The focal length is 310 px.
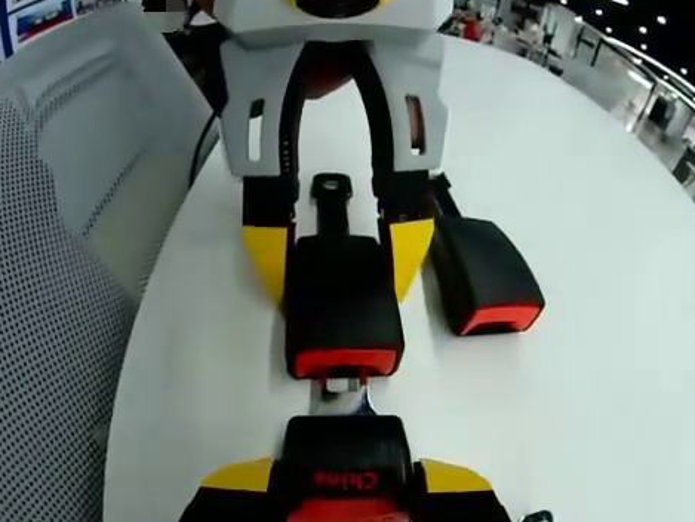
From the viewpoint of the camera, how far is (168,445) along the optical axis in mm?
115

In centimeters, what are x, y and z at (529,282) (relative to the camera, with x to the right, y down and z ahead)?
(10.1, 0.8, 15.4)

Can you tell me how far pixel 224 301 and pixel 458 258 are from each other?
13.4cm

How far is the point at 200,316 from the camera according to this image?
0.534 feet

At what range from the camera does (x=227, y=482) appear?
72 mm

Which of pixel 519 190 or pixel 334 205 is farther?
pixel 519 190

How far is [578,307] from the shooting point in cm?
18.9

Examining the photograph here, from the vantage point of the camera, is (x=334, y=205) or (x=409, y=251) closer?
(x=409, y=251)

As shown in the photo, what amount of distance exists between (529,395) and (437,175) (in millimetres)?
188

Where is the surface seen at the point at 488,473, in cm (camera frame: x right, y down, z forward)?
(7.1, 10.1, 11.7)

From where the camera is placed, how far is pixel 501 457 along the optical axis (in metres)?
0.122

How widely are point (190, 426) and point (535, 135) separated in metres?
0.531

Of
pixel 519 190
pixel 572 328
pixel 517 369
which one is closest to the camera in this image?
pixel 517 369

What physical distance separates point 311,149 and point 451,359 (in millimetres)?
220

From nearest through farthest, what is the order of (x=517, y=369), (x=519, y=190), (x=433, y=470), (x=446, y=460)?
(x=433, y=470)
(x=446, y=460)
(x=517, y=369)
(x=519, y=190)

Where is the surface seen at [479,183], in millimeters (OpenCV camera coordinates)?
(122, -76, 272)

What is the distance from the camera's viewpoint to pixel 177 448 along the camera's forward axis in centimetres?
11.5

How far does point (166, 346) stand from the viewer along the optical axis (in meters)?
0.149

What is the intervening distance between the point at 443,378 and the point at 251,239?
0.119 meters

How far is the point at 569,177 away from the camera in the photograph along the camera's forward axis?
324 mm

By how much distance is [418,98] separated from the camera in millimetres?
121

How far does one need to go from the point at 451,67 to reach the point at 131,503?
84.5 cm
